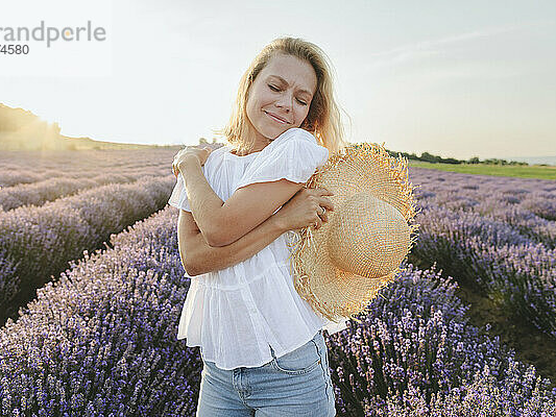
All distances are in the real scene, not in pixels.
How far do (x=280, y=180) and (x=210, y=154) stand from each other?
0.36 metres

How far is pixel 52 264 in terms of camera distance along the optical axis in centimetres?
393

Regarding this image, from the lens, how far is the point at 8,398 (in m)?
1.44

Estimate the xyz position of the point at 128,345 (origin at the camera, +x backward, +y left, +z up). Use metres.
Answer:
(-1.82, 0.63, -0.58)

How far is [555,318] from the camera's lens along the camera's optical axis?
3285mm

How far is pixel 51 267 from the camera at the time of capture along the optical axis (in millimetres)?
3932

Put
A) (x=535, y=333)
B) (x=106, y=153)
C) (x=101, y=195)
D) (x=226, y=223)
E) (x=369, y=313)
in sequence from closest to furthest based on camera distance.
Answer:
(x=226, y=223)
(x=369, y=313)
(x=535, y=333)
(x=101, y=195)
(x=106, y=153)

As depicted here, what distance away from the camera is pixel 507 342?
341 cm

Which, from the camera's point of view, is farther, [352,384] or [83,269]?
[83,269]

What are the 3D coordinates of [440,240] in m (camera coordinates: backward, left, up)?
(-4.89, -1.80, -0.35)

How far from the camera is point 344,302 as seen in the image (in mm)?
1220

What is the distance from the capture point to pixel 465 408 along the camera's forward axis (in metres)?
1.55

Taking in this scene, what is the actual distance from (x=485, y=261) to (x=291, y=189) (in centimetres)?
362

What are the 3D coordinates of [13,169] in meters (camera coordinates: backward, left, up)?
(-10.02, 6.15, 0.91)

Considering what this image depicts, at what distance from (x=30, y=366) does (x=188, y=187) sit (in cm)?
104

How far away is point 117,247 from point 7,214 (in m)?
1.57

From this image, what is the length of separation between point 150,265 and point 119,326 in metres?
0.86

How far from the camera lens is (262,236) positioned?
42.5 inches

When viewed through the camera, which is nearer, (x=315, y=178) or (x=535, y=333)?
(x=315, y=178)

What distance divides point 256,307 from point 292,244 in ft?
0.60

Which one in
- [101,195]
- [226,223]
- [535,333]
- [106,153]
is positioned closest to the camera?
[226,223]

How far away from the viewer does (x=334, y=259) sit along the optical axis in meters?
1.19

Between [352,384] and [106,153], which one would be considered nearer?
[352,384]
